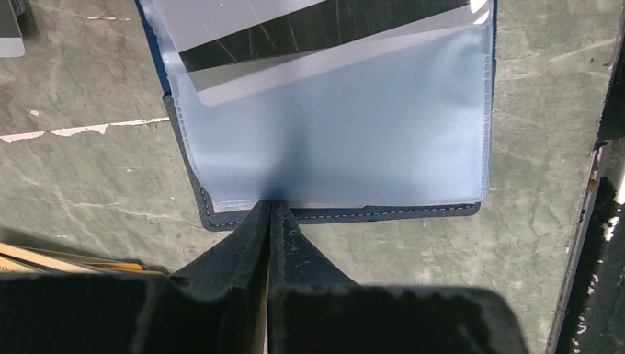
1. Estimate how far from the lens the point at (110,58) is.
127mm.
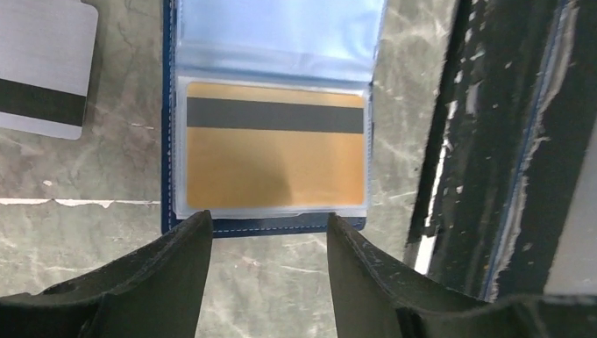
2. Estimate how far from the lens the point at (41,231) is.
165mm.
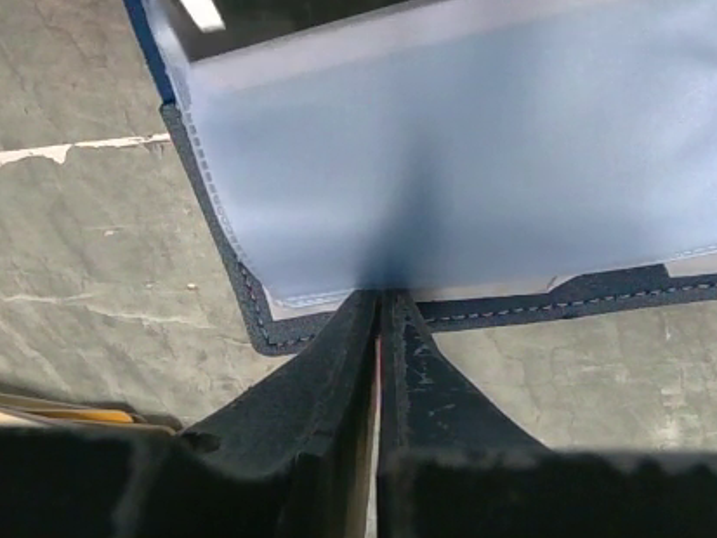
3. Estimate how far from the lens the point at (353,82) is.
119mm.
